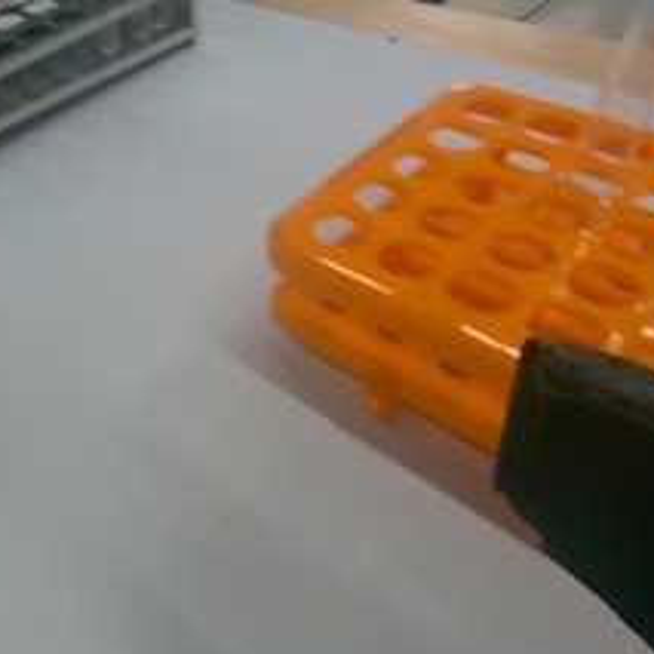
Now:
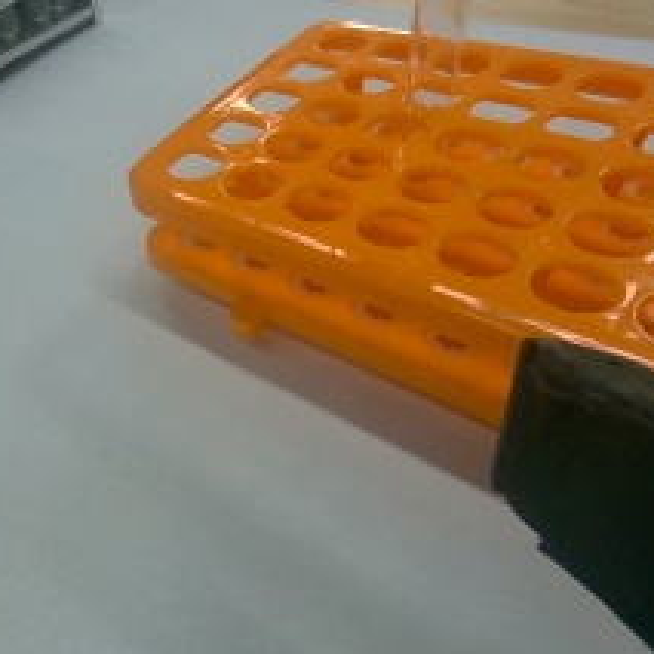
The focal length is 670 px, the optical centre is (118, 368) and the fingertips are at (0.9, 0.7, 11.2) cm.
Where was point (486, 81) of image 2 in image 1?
[652, 172]
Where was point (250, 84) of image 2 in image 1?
[392, 145]
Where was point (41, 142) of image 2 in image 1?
[139, 168]
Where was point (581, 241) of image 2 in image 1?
out of view
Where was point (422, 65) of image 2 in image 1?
[585, 146]
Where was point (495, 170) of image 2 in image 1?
out of view
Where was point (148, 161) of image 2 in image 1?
[290, 217]
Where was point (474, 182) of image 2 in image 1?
[652, 287]
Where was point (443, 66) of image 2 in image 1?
[606, 149]
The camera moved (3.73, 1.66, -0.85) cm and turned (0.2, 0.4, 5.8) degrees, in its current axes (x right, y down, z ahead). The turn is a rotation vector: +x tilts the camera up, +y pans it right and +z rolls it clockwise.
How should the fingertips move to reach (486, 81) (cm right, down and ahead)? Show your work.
Same point in image 1: (652, 172)
Lens distortion: small
Corrected for the turn = (652, 172) rotated by (-0.2, -0.4, -5.8) degrees = (622, 123)
Disparity in x = 622 - 486 = 136 px
Pixels from centre = 622 - 118 = 504 px
Depth = (focal length * move right - pixels from centre * move ahead) / disparity = (670 * 3.73 - 504 * (-0.85)) / 136 = (2499.1 - (-428.4)) / 136 = 2927.5 / 136 = 21.5 cm
Right of the camera = (x - centre x) * depth / focal length = (486 - 118) * 21.5 / 670 = 11.8 cm
Down from the camera = (y - centre y) * depth / focal length = (81 - 368) * 21.5 / 670 = -9.2 cm
Offset = (right, down, depth) - fingertips = (11.8, -9.2, 21.5) - (0.9, 0.7, 11.2) = (10.9, -9.9, 10.3) cm
Would closing now pinch that exact spot? no
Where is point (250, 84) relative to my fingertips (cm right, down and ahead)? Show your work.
Same point in image 1: (392, 145)
Lens distortion: small
Corrected for the turn = (392, 145) rotated by (-0.2, -0.4, -5.8) degrees = (363, 122)
Disparity in x = 363 - 250 = 113 px
Pixels from centre = 363 - 118 = 245 px
Depth = (focal length * move right - pixels from centre * move ahead) / disparity = (670 * 3.73 - 245 * (-0.85)) / 113 = (2499.1 - (-208.25)) / 113 = 2707.35 / 113 = 24.0 cm
Right of the camera = (x - centre x) * depth / focal length = (250 - 118) * 24.0 / 670 = 4.7 cm
Down from the camera = (y - centre y) * depth / focal length = (84 - 368) * 24.0 / 670 = -10.2 cm
Offset = (right, down, depth) - fingertips = (4.7, -10.2, 24.0) - (0.9, 0.7, 11.2) = (3.8, -10.9, 12.8) cm
Would closing now pinch that exact spot? no
